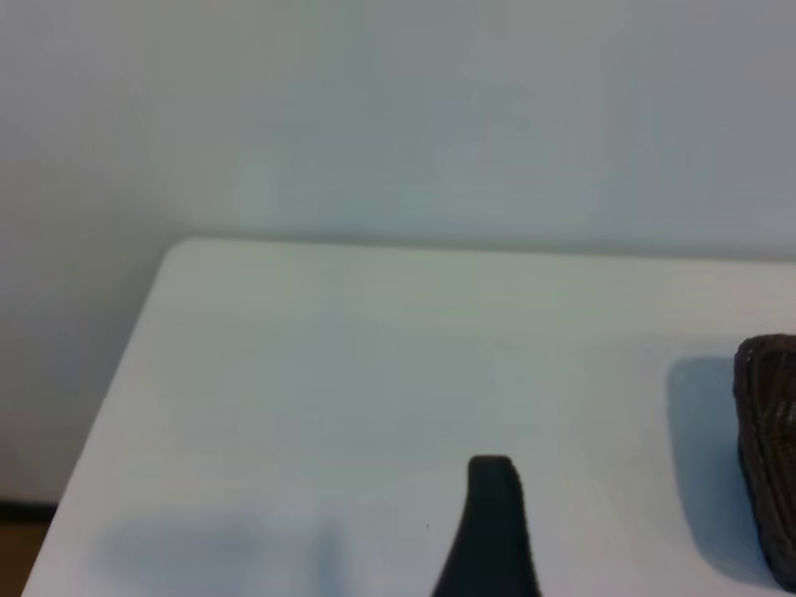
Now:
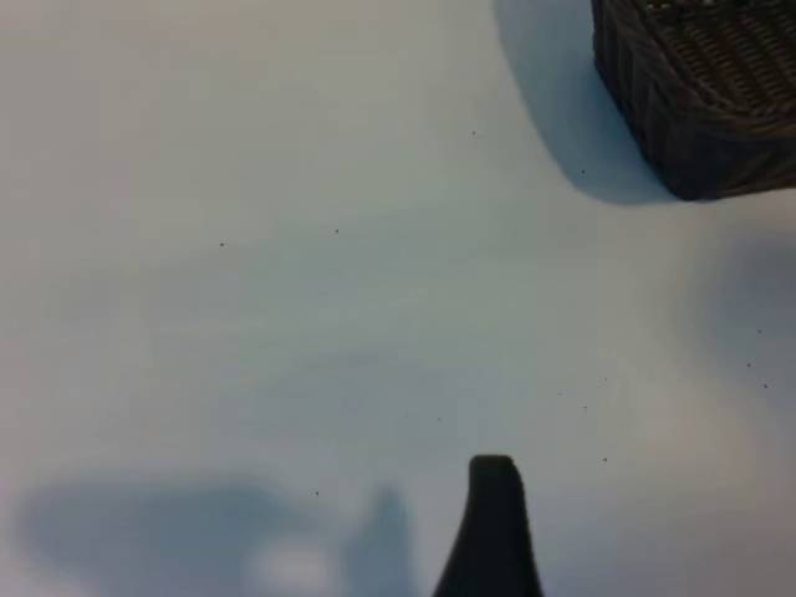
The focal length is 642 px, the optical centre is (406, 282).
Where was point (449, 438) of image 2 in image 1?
out of view
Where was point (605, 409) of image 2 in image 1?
out of view
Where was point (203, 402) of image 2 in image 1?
out of view
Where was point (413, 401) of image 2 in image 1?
out of view
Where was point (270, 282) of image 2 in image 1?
[433, 560]
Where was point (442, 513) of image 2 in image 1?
out of view
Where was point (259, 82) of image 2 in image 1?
[454, 389]
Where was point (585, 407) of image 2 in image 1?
out of view
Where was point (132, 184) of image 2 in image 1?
[359, 453]
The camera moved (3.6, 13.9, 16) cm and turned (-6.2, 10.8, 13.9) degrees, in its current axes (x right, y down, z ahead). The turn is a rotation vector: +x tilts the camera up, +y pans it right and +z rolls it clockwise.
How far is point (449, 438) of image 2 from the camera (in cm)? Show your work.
Match in image 1: out of view, so can't triangulate
Depth by eye ≈ 25.6 cm
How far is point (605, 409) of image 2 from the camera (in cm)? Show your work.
Match in image 1: out of view, so can't triangulate
Depth by eye ≈ 26.3 cm
